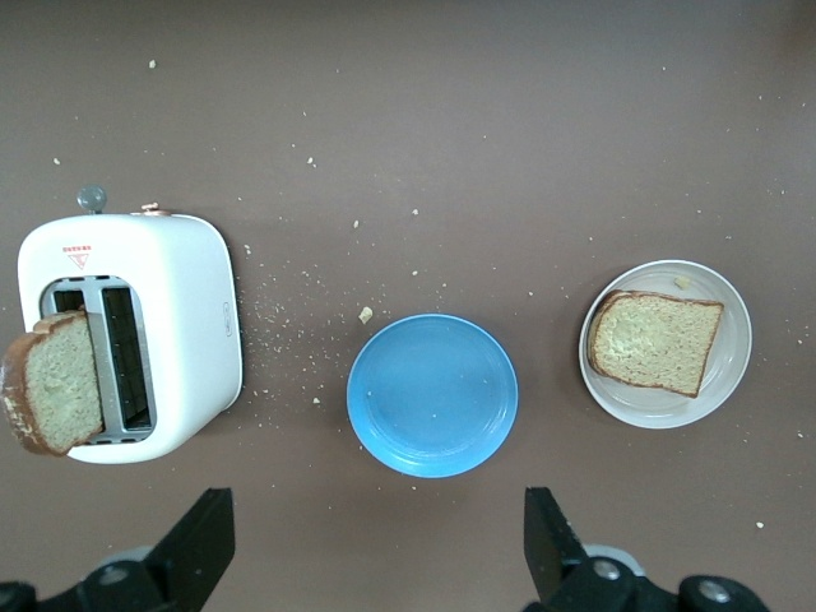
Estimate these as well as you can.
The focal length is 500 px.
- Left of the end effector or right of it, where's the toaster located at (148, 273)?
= left
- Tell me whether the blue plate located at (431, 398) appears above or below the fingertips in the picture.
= Above
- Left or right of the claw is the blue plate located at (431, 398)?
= right
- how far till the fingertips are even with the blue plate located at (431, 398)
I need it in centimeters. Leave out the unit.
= 41.9
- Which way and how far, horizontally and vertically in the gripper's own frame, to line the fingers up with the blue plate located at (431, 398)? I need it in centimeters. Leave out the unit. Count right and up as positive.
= (3.3, -7.8)
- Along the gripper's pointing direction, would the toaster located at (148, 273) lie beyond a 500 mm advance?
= No
